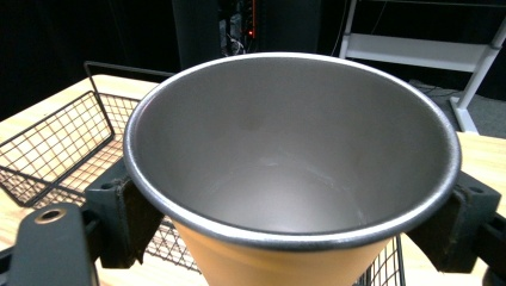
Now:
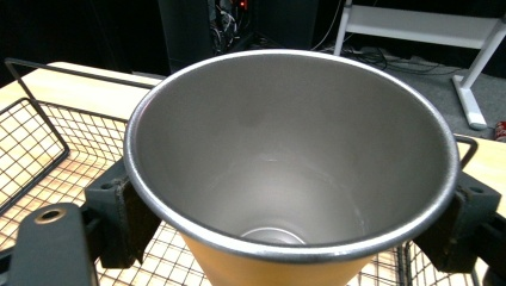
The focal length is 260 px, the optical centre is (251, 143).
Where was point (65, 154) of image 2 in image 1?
[111, 137]
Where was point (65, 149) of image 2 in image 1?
[111, 133]
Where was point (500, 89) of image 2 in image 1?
[496, 110]
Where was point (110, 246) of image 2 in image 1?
on the gripper
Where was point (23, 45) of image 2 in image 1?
[59, 67]
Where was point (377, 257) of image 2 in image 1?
hidden
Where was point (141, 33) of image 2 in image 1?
[159, 58]
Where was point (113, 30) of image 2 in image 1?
[135, 54]
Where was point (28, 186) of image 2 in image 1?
[86, 157]
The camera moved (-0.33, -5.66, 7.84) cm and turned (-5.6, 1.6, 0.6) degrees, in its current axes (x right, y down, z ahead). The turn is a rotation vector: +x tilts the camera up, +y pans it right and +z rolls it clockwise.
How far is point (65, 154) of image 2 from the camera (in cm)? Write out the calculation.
Same point in image 1: (111, 137)
Lens distortion: small
Without the rotation = (111, 137) rotated by (5.6, -1.6, -0.6) degrees = (100, 113)
Disparity in y = 113 − 154 = -41 px
Pixels from centre = 113 − 143 = -30 px
Depth = (focal length × move down − pixels from centre × move ahead) ÷ disparity = (260 × (-5.66) − (-30) × 7.84) ÷ (-41) = (-1471.6 − (-235.2)) ÷ (-41) = -1236.4 ÷ (-41) = 30.2 cm
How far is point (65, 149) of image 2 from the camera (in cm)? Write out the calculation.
Same point in image 1: (111, 133)
Lens distortion: small
Without the rotation = (111, 133) rotated by (5.6, -1.6, -0.6) degrees = (100, 109)
Disparity in y = 109 − 149 = -40 px
Pixels from centre = 109 − 143 = -34 px
Depth = (focal length × move down − pixels from centre × move ahead) ÷ disparity = (260 × (-5.66) − (-34) × 7.84) ÷ (-40) = (-1471.6 − (-266.56)) ÷ (-40) = -1205.04 ÷ (-40) = 30.1 cm
